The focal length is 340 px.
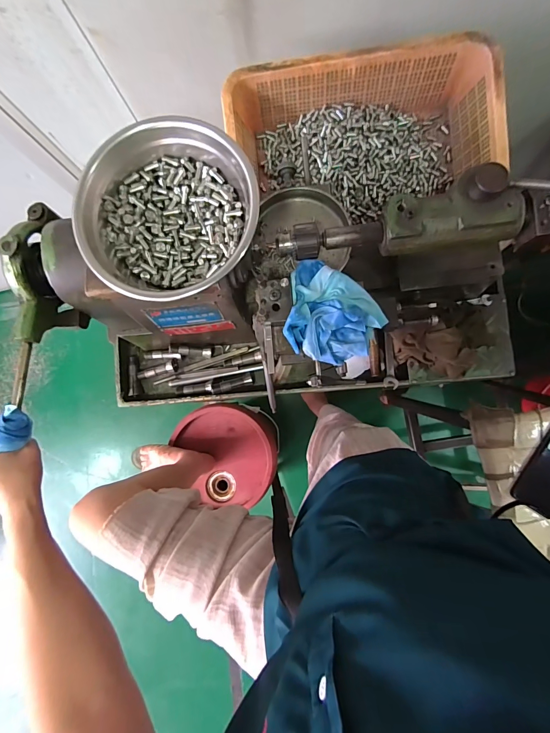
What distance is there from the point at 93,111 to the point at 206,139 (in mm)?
563

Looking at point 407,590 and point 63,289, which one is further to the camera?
point 63,289

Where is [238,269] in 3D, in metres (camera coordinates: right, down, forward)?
(-0.043, -0.114, 0.401)

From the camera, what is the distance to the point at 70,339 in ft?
4.680

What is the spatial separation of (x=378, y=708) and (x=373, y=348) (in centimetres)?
50.0

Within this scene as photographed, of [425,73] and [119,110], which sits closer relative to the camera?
[425,73]

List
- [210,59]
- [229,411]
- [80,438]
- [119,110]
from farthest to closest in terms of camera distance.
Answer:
1. [80,438]
2. [229,411]
3. [119,110]
4. [210,59]

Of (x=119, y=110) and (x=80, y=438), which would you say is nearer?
(x=119, y=110)

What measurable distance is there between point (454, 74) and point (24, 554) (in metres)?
0.887

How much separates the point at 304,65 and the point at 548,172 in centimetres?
97.1

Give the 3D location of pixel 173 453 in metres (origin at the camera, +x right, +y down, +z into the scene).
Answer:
(-0.267, 0.230, 0.896)

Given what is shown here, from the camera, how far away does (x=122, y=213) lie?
34.3cm

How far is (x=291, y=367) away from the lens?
2.084ft

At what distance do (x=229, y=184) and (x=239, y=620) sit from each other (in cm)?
53.1

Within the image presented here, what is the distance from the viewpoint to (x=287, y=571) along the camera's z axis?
400mm

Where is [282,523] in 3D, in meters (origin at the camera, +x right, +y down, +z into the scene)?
(0.012, 0.237, 0.513)

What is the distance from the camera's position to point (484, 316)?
575 mm

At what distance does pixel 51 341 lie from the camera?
56.39 inches

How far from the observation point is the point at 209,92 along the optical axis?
2.220 ft

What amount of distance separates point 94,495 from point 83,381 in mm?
1028

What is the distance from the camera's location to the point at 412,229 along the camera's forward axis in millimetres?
381

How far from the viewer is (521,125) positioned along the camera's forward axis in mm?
897

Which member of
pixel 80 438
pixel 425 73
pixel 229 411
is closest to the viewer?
pixel 425 73
